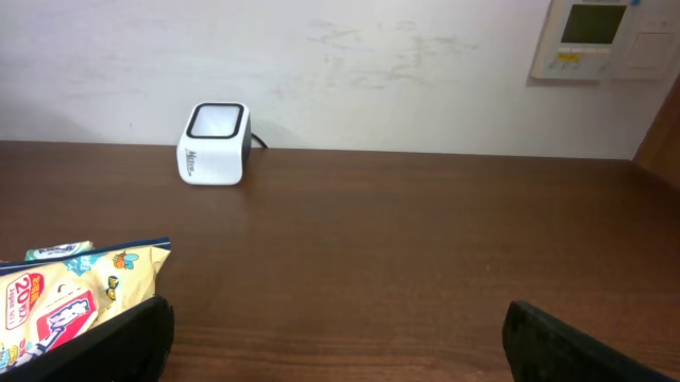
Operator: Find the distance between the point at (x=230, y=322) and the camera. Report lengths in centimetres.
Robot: I'd say 29.5 centimetres.
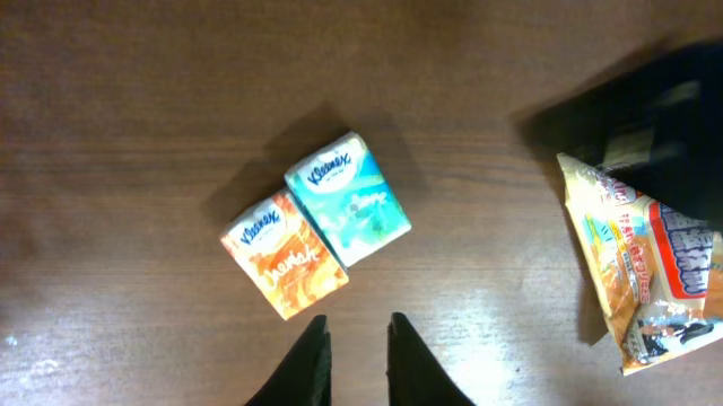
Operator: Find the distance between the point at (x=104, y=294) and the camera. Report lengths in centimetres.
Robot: I'd say 24.8 centimetres.
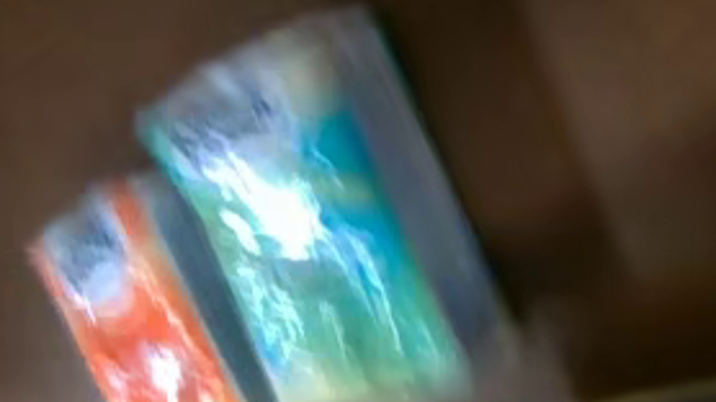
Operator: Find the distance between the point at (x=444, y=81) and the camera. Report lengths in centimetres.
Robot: I'd say 17.1 centimetres.
